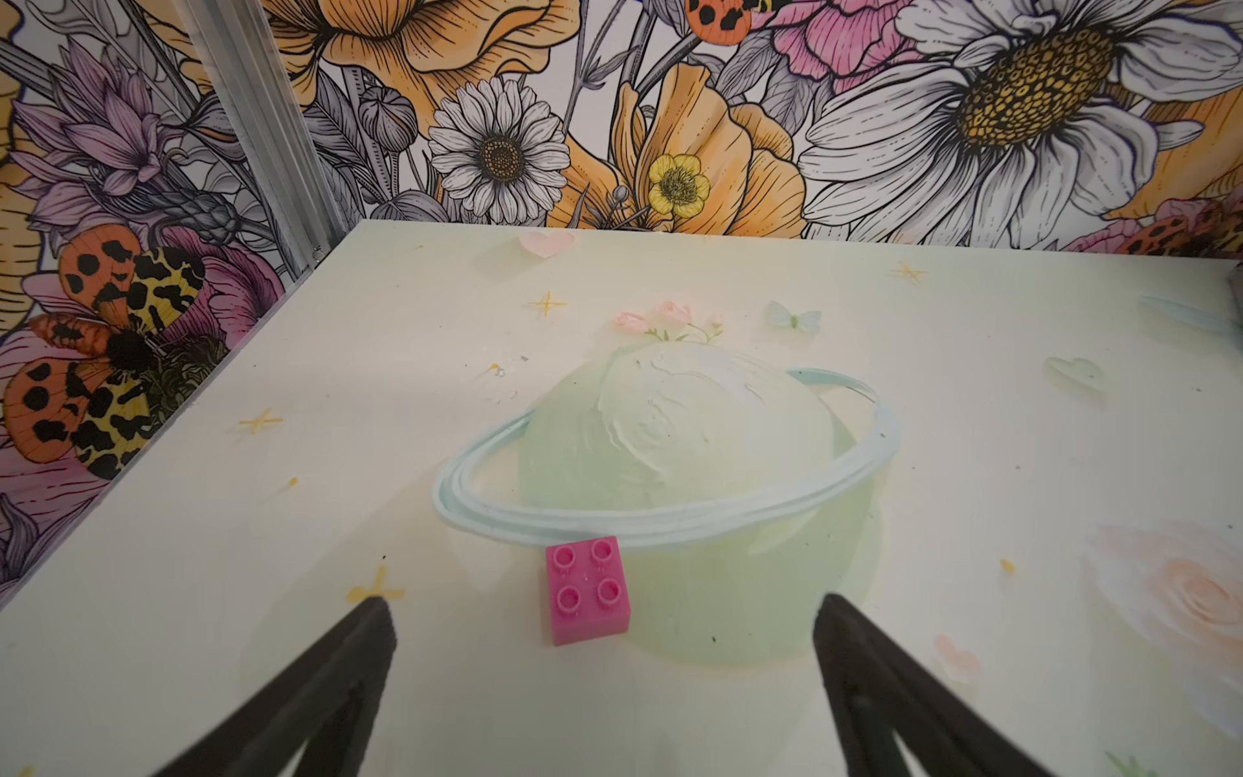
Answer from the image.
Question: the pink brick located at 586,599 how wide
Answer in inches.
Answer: Somewhere near 1.2in.

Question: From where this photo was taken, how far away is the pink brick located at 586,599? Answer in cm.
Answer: It's roughly 17.1cm from the lens.

